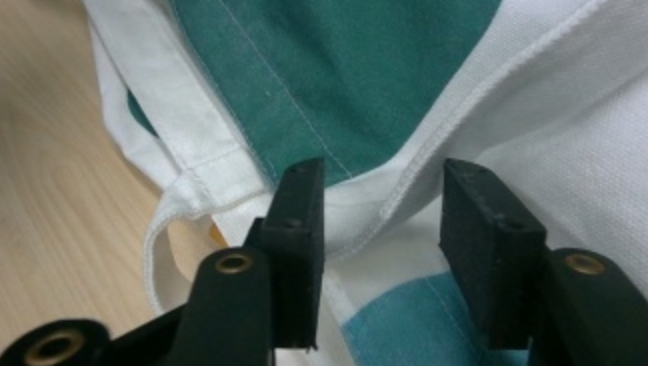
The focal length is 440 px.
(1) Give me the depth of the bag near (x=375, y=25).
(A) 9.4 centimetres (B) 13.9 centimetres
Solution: B
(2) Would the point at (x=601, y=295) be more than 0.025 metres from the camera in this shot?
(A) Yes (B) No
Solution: A
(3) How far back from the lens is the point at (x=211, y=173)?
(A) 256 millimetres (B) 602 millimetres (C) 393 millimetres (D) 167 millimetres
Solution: D
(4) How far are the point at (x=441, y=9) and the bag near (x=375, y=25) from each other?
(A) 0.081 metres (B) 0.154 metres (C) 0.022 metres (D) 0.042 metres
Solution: C
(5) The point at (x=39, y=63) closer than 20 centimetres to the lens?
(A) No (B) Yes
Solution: A
